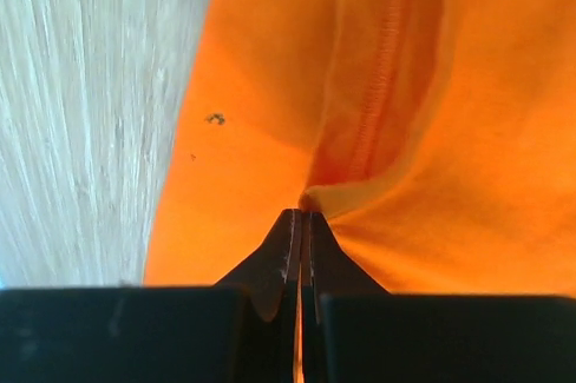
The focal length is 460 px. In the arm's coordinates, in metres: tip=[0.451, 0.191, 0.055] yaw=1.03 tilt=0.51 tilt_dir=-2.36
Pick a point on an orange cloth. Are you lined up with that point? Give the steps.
Orange cloth: pixel (446, 65)
Where the gripper would land: (328, 184)
Error right in the image ≈ 0.028 m
Error up in the image ≈ 0.051 m
Image right, in the arm's axes = (cos(yaw), sin(yaw)) = (cos(1.03), sin(1.03)) = (0.515, 0.857)
Image up, in the arm's axes = (-sin(yaw), cos(yaw)) = (-0.857, 0.515)
Move = error right * image right + error up * image up = 0.028 * (0.515, 0.857) + 0.051 * (-0.857, 0.515) = (-0.029, 0.050) m
Target = tip + move = (0.451, 0.191) + (-0.029, 0.050) = (0.422, 0.241) m
Distance to move = sqrt((-0.029)^2 + 0.050^2) = 0.058 m
Lined up (within 0.02 m)? 0.058 >= 0.02, so no
